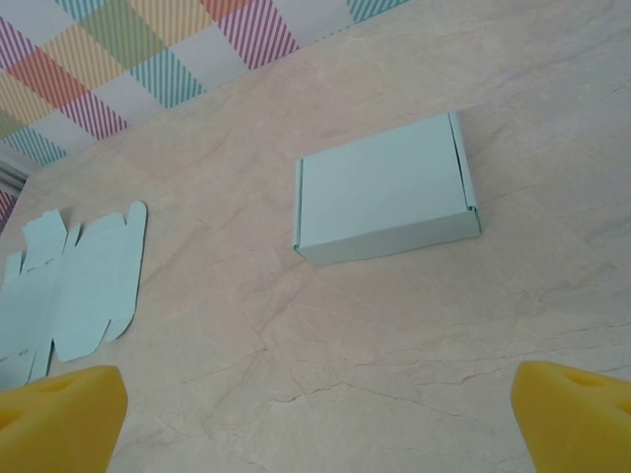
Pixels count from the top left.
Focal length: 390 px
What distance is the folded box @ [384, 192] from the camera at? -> 32.4 cm
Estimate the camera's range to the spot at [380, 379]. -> 29.8 cm
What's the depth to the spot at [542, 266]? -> 28.1 cm
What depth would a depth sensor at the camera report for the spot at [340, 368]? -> 31.6 cm
